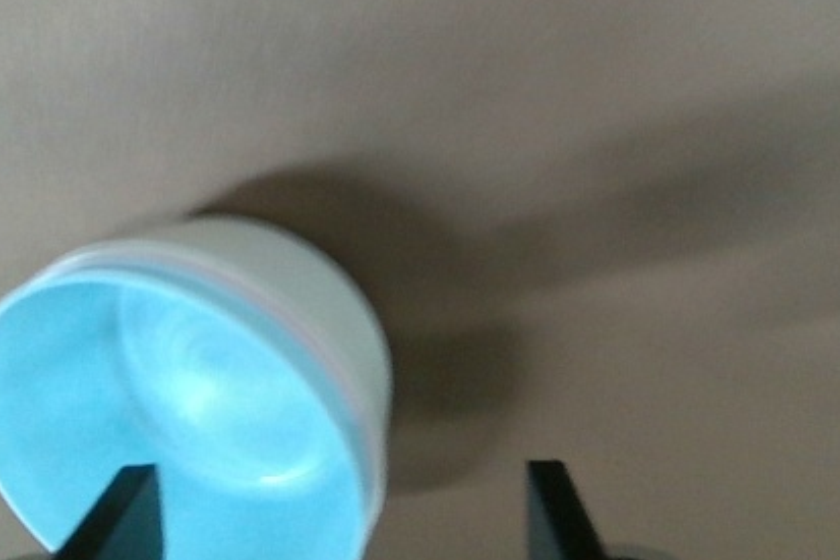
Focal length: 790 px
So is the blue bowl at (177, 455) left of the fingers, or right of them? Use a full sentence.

To grasp the blue bowl at (177, 455), the jaws have to slide left.

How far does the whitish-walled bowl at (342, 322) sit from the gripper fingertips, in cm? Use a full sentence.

Measured at the fingertips, my distance to the whitish-walled bowl at (342, 322) is 5.1 centimeters.

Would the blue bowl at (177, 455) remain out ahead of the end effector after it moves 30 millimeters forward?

yes

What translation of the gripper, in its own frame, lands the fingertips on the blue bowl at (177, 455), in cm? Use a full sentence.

The TCP reaches the blue bowl at (177, 455) after a tool-frame translation of 5.6 centimeters left, 2.7 centimeters down and 7.7 centimeters forward.

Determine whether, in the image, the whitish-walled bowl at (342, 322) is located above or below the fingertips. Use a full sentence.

The whitish-walled bowl at (342, 322) appears above the fingertips in the image.

